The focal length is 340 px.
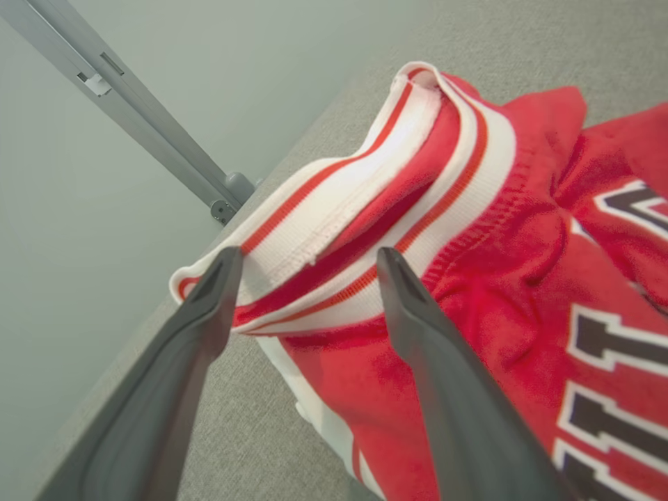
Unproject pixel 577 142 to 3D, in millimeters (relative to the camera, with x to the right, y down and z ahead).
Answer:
(81, -36, 120)

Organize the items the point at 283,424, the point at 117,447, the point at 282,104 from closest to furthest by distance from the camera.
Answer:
the point at 117,447, the point at 283,424, the point at 282,104

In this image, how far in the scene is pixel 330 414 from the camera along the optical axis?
11.9 cm

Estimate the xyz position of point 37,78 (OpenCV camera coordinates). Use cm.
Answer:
(-37.8, -22.1, 38.0)

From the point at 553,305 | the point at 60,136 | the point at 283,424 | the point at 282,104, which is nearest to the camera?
the point at 553,305

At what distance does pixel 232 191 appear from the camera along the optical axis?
2.071ft

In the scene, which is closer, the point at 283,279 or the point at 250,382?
the point at 283,279

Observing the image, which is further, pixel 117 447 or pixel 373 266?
pixel 373 266

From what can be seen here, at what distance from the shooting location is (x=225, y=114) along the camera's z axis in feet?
1.907

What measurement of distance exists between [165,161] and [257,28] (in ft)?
0.939

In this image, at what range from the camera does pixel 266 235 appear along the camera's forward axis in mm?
104

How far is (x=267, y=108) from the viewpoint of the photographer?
0.637 meters

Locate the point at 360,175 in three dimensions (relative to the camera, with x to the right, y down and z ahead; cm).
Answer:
(0.8, -2.4, 10.8)

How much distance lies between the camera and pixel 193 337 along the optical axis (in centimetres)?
7.2

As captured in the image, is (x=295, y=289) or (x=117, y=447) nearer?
(x=117, y=447)

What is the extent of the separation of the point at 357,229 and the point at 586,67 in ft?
0.699

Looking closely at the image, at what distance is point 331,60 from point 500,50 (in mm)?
526

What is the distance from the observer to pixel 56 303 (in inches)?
18.54

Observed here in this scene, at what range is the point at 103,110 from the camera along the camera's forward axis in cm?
44.5

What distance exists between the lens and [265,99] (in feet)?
2.059

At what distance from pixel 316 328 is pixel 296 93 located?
25.92 inches

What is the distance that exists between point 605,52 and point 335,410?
10.30 inches

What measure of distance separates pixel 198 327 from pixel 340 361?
55 mm
